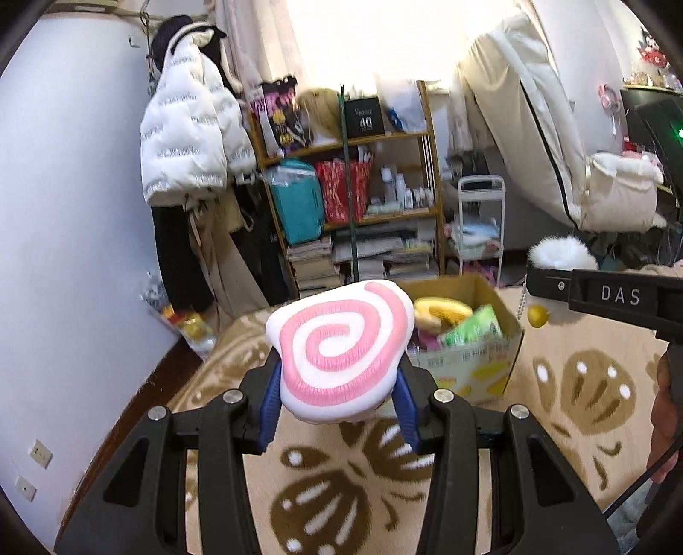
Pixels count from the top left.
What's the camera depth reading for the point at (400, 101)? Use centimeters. About 82.4cm.
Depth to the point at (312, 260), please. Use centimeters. About 110.5cm.
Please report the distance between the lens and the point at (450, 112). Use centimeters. About 94.9cm.
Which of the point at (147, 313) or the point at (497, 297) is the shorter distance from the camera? The point at (497, 297).
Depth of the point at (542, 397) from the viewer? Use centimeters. About 24.5cm.
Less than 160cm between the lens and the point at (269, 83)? Yes.
